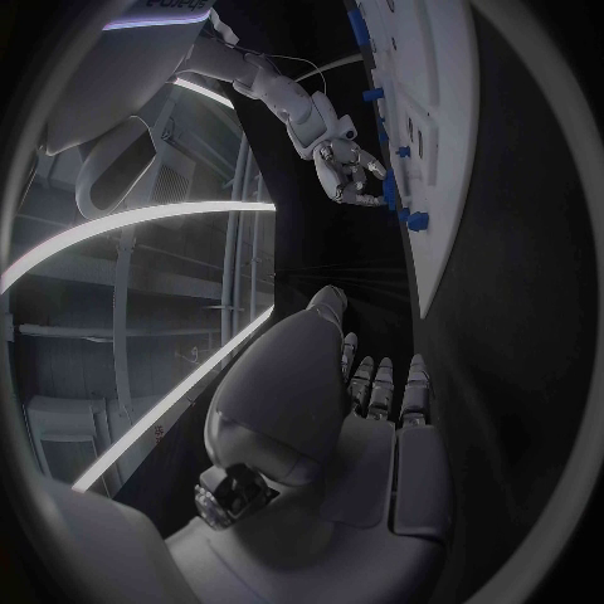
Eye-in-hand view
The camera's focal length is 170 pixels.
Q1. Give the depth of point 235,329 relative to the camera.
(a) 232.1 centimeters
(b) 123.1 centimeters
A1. a

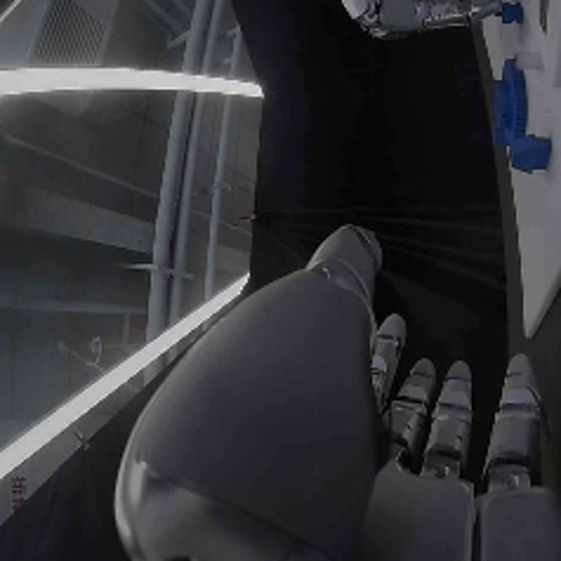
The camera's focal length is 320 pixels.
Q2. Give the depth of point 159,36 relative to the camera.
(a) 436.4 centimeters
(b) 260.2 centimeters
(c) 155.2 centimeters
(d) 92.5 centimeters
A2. b

